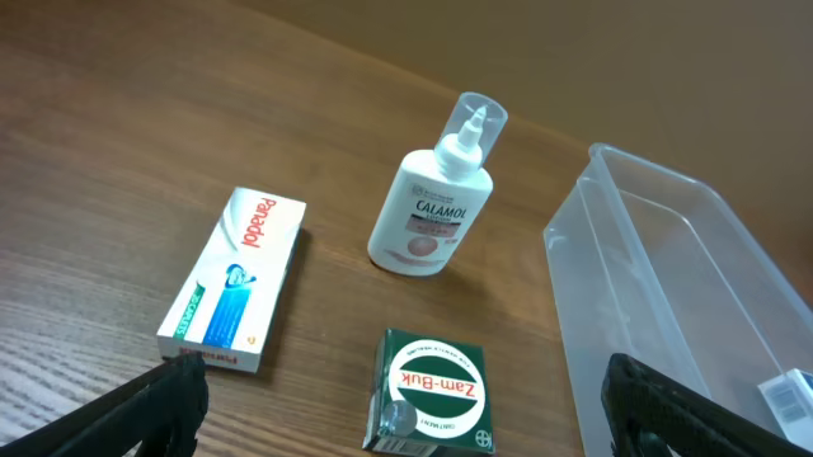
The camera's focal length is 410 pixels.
**Question:** Figure out whether the white Panadol box at (219, 317) lies left or right of the hand.
**Answer:** left

**Question:** What's the distance to the small white bottle at (441, 188) from the camera position (centimetres)? A rough figure will do.
**Answer:** 25 centimeters

**Question:** What would it take, sideways and vertically, for the arm to point at the small dark green Zam-Buk box at (430, 401) (centimetres)? A rough figure will do.
**Answer:** right by 1 centimeter / down by 11 centimeters

**Question:** How much approach distance remains between the fingertips and the white Panadol box at (219, 317) (centimetres)? A rough figure will do.
**Answer:** 10 centimeters

**Question:** In the left-right direction, how far is the small white bottle at (441, 188) from the fingers (centimetres)? A rough figure will do.
**Answer:** right by 2 centimeters

